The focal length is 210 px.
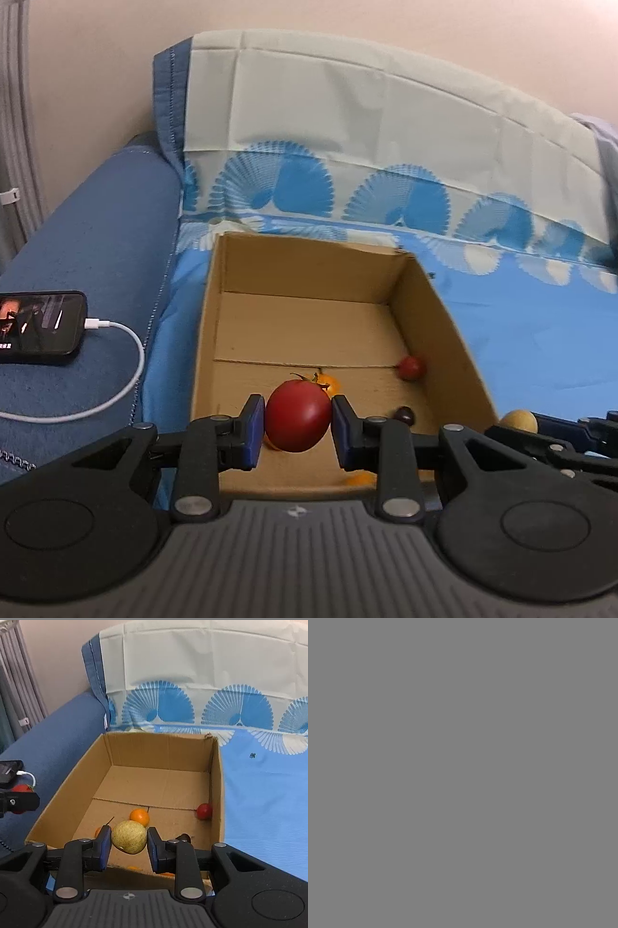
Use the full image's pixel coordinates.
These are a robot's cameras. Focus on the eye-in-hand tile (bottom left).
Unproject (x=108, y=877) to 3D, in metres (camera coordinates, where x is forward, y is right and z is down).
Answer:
(0.258, -0.059, 0.140)

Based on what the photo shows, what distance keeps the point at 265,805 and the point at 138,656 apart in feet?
2.04

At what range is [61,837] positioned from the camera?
36.0 cm

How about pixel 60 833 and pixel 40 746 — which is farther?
pixel 40 746

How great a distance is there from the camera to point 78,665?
898 millimetres

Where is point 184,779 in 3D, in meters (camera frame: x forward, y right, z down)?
(0.518, 0.076, 0.015)

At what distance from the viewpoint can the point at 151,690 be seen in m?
0.72

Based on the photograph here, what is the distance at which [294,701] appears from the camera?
62.8 centimetres

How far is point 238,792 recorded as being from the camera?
0.50m

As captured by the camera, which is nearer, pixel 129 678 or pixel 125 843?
pixel 125 843

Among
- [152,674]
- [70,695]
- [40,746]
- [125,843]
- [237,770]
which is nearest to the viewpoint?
[125,843]

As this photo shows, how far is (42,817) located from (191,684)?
628 millimetres

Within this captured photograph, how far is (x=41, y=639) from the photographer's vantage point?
32.30 inches

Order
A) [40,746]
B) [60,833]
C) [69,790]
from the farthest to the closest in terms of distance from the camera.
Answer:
[40,746]
[69,790]
[60,833]

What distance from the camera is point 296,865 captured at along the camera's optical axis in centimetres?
31.8

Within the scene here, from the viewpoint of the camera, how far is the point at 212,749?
485 millimetres

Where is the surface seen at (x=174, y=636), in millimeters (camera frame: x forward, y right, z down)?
(621, 84, -477)

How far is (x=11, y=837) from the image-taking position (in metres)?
0.32

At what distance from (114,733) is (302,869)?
1.767ft

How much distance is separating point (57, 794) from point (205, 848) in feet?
0.94

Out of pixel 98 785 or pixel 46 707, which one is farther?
pixel 46 707

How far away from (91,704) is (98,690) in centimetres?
7.8

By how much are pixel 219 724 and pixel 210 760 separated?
0.29m
